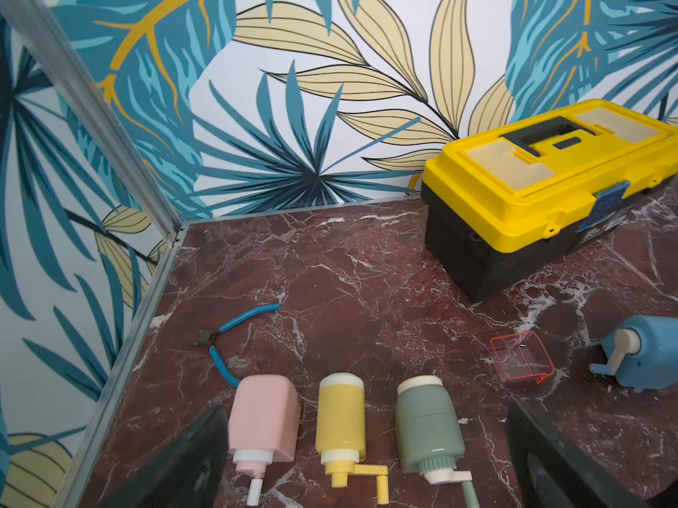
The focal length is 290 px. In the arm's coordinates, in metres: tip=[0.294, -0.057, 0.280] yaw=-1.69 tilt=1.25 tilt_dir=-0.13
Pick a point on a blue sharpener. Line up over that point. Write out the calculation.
Blue sharpener: pixel (658, 356)
Spot straight below the gripper: (362, 506)
Gap right in the image ≈ 0.319 m
Gap up in the image ≈ 0.111 m
Image right, in the arm's axes = (cos(yaw), sin(yaw)) = (cos(-1.69), sin(-1.69)) = (-0.119, -0.993)
Image up, in the arm's axes = (-sin(yaw), cos(yaw)) = (0.993, -0.119)
Move = gap right × image right + gap up × image up = 0.319 × (-0.119, -0.993) + 0.111 × (0.993, -0.119) = (0.072, -0.330) m
Target = tip + move = (0.294, -0.057) + (0.072, -0.330) = (0.366, -0.387) m
Distance to move = √(0.072² + (-0.330)²) = 0.338 m
Already lined up (within 0.02 m)? 0.338 ≥ 0.02, so no
